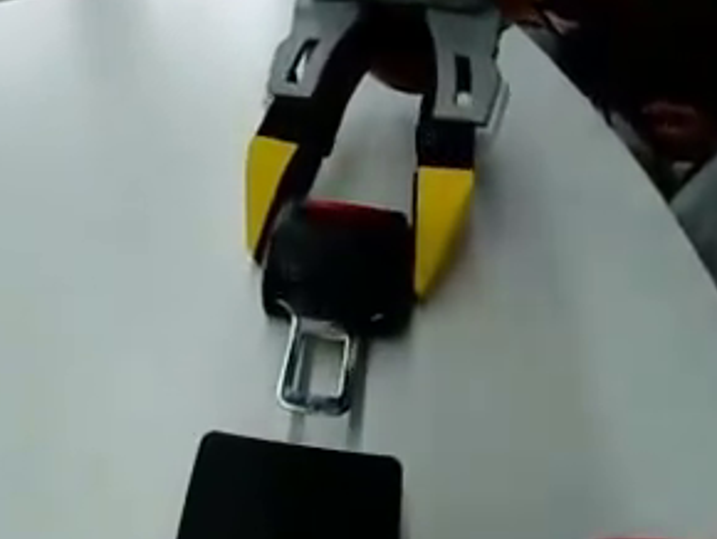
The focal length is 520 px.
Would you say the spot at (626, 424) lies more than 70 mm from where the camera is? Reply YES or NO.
YES

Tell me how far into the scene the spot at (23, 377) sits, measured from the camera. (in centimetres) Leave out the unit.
14.9

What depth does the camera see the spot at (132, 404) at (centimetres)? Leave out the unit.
15.0

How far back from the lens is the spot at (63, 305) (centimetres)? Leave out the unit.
17.5

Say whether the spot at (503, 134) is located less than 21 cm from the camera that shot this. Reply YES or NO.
NO

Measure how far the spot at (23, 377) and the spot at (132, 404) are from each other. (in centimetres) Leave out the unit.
4.3

